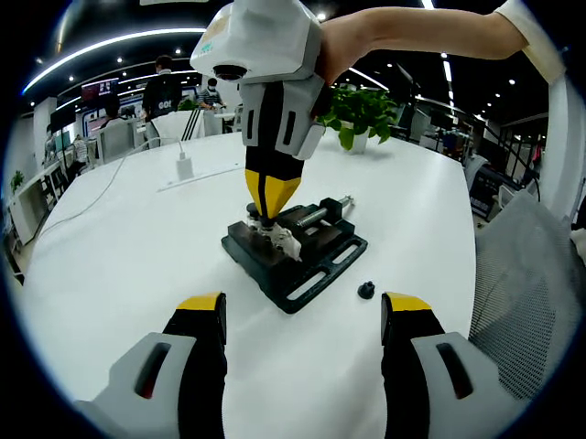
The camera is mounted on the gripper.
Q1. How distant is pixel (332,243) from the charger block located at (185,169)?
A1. approximately 37.4 cm

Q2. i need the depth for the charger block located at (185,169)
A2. approximately 39.0 cm

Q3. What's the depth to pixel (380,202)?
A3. approximately 38.0 cm

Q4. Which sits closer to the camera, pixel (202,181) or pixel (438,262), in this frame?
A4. pixel (438,262)

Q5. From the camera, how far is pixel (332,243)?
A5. approximately 22.9 cm

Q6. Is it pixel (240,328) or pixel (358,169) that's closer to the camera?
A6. pixel (240,328)

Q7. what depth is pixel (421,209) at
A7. approximately 37.2 cm

